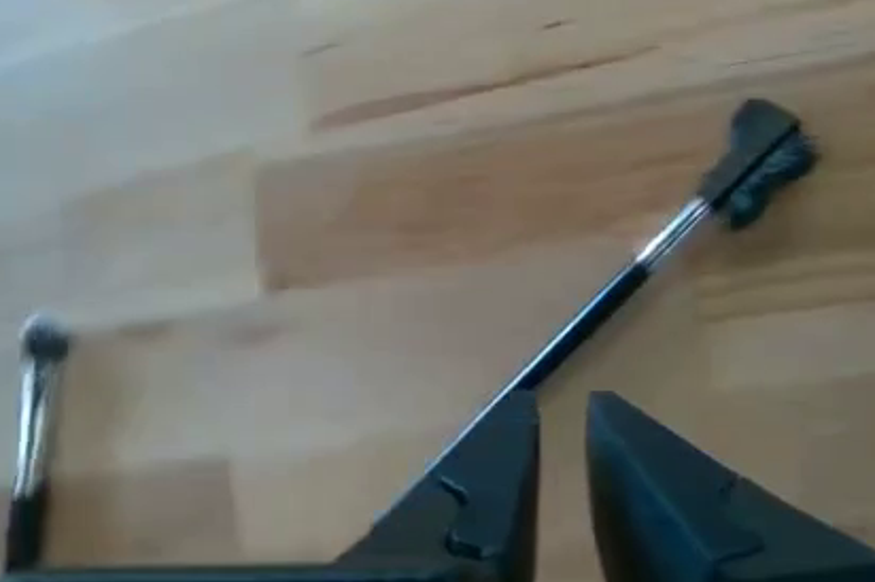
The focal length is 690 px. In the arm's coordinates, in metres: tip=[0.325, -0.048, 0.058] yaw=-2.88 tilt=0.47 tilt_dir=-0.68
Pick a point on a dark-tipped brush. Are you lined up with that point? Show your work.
Dark-tipped brush: at (661, 247)
Spot straight below the gripper: (625, 378)
Error right in the image ~ 0.009 m
Error up in the image ~ 0.034 m
Image right, in the arm's axes = (cos(yaw), sin(yaw)) = (cos(-2.88), sin(-2.88)) = (-0.966, -0.259)
Image up, in the arm's axes = (-sin(yaw), cos(yaw)) = (0.259, -0.966)
Move = error right * image right + error up * image up = 0.009 * (-0.966, -0.259) + 0.034 * (0.259, -0.966) = (0.000, -0.035) m
New position = tip + move = (0.325, -0.048) + (0.000, -0.035) = (0.325, -0.083) m
Length of the move = sqrt(0.000**2 + (-0.035)**2) = 0.035 m
Lined up (within 0.02 m)? 0.035 >= 0.02, so no
